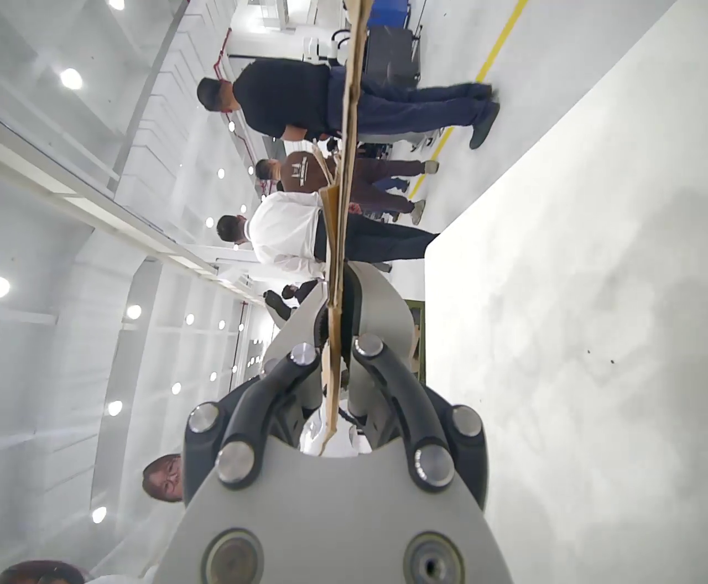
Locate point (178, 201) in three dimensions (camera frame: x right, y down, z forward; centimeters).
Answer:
(-262.5, -126.5, 413.1)

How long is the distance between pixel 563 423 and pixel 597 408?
0.048 metres

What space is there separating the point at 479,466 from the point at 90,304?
15.513 feet

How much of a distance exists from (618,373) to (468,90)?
73.53 inches

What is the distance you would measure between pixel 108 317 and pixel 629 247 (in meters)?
4.959

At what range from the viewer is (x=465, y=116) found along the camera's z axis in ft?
4.939

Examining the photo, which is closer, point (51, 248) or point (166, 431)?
point (51, 248)

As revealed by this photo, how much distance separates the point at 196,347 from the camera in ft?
18.164

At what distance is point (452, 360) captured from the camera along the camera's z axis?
526mm

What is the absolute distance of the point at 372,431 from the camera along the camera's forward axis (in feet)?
0.282

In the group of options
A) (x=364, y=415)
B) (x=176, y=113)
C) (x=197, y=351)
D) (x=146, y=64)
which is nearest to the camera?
(x=364, y=415)

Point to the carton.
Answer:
(349, 110)

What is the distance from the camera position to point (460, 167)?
75.36 inches

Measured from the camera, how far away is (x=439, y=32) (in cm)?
251.4

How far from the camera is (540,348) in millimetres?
306

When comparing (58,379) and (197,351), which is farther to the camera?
(197,351)

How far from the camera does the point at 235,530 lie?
0.048 metres

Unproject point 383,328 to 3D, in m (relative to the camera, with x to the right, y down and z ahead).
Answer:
(0.014, 0.017, 0.095)
